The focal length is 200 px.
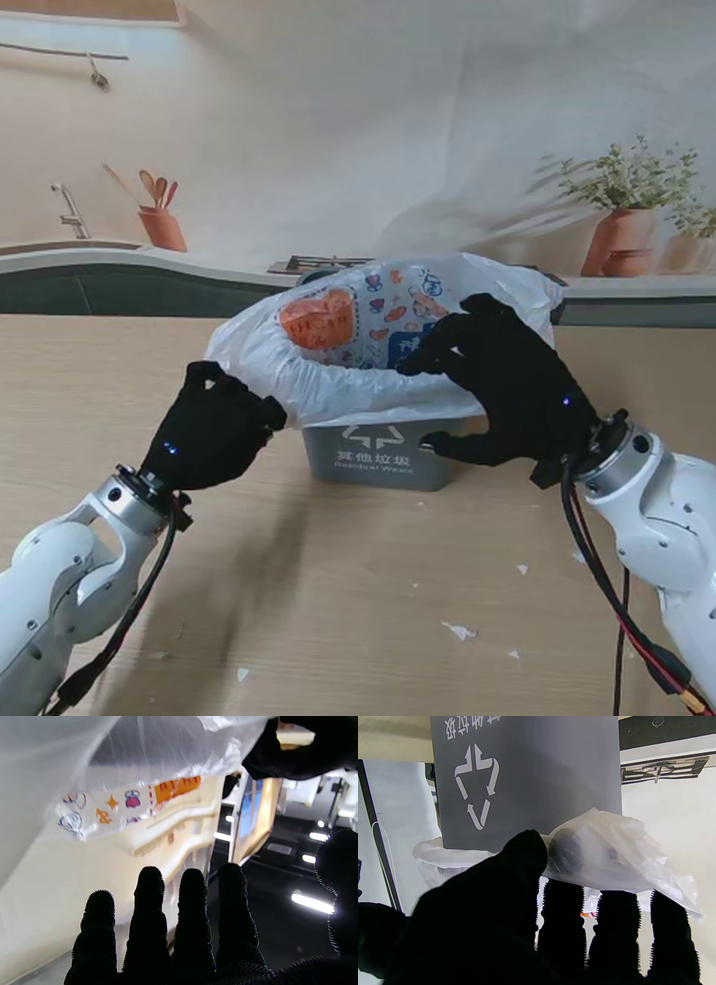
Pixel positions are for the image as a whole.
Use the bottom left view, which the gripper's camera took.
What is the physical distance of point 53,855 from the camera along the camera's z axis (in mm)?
421

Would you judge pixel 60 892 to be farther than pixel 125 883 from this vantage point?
No

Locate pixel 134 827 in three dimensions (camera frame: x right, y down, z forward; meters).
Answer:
(-0.126, -0.065, 0.601)

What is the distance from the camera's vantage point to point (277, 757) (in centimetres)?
23.4

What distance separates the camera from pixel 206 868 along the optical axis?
121.4 centimetres

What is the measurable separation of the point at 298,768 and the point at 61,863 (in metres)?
0.449

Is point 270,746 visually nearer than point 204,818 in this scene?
Yes

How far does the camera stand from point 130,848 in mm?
594

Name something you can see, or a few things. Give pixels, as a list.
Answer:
- bag (76,772)

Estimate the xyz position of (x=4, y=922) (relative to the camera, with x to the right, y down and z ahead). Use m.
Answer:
(-0.301, 0.125, 0.374)

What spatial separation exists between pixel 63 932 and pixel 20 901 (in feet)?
0.425

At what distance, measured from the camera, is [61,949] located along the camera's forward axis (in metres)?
0.487

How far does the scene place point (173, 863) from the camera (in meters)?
0.839

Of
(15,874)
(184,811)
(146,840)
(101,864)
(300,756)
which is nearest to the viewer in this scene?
(300,756)

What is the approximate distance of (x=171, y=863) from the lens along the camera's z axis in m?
0.825

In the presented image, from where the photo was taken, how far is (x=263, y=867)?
354.7cm

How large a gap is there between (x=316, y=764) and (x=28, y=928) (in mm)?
543

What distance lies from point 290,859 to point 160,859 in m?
3.252
